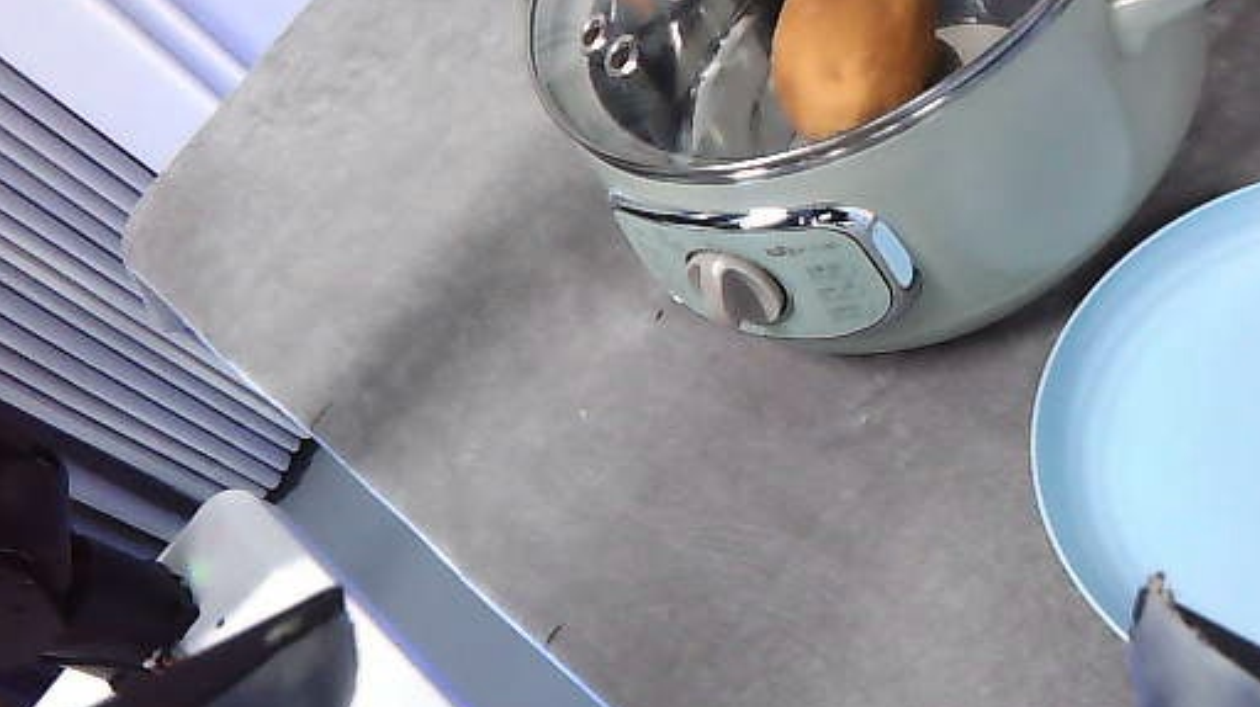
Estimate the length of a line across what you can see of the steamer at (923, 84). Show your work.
Actual size ≈ 24.8 cm
Edges: (533, 84), (1199, 84)
Size in the image = 1199 − 533 = 666 px
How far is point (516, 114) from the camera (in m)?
0.661
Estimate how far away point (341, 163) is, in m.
0.714
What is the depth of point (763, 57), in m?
0.509
